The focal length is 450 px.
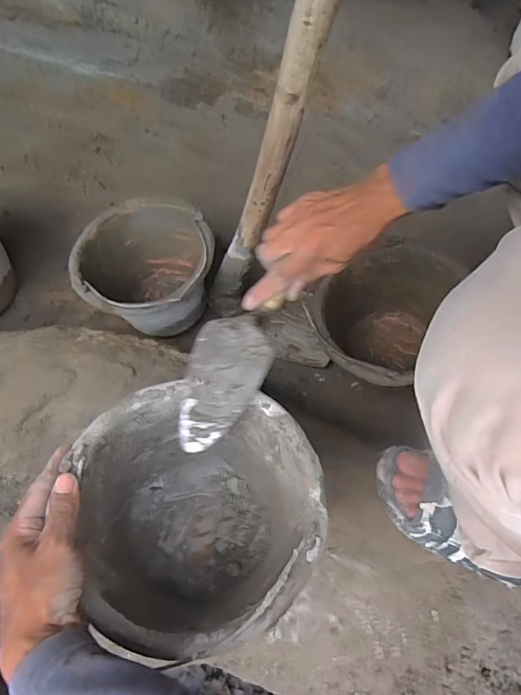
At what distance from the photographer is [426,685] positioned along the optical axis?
24.31 inches

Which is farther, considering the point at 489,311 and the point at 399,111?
the point at 399,111

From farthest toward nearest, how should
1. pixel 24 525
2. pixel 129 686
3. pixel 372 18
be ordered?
pixel 372 18, pixel 24 525, pixel 129 686

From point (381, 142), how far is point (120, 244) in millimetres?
635

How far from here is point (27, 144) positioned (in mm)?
1145

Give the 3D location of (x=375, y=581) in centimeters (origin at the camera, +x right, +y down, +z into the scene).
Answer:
(15.6, 31.8, 57.8)

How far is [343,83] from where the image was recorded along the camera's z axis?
1.035 metres

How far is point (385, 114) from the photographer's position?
40.83 inches

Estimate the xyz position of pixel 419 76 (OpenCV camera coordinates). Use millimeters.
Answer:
(341, -575, 1006)

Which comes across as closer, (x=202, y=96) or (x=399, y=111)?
(x=399, y=111)

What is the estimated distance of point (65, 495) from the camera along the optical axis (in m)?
0.380

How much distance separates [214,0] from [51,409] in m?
0.981

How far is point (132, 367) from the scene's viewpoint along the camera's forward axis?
0.633m

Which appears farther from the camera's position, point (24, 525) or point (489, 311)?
point (24, 525)

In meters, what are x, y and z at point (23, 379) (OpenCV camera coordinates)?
(-0.324, 0.046, 0.609)

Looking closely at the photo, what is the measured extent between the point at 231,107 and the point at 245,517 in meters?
0.980

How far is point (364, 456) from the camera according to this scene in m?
0.623

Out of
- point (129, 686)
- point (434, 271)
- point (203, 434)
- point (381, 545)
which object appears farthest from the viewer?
point (434, 271)

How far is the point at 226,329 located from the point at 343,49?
0.862 m

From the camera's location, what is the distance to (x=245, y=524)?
20.70 inches

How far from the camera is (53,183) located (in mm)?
1111

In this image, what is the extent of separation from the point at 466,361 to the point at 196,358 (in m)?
0.318

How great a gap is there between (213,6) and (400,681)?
1.358 metres
